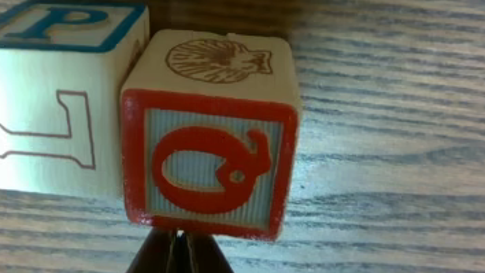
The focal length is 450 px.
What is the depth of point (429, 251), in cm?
11.5
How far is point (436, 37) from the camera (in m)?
0.092
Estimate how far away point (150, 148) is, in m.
0.076
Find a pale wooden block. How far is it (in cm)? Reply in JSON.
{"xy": [43, 62], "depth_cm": 7.4}
